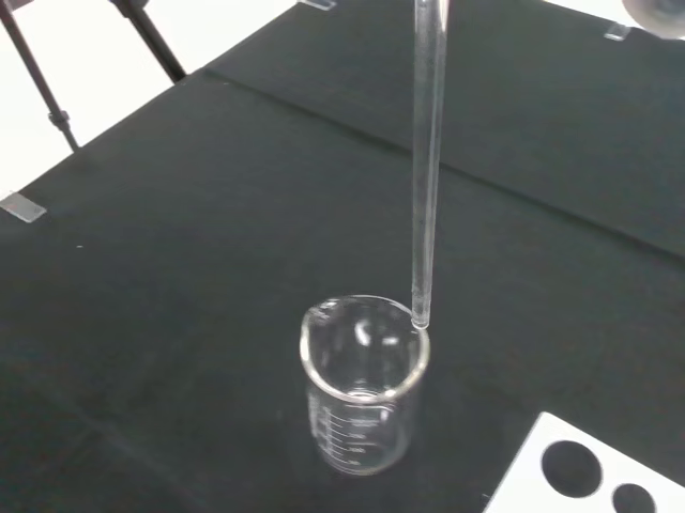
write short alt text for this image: A clear rod held upright at the rim of a glass beaker on a dark tabletop.
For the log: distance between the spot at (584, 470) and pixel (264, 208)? 13.4 inches
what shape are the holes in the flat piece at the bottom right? round, like circles
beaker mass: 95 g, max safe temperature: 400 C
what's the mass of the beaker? The beaker's mass is 95 g.
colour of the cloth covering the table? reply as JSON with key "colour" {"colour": "black"}
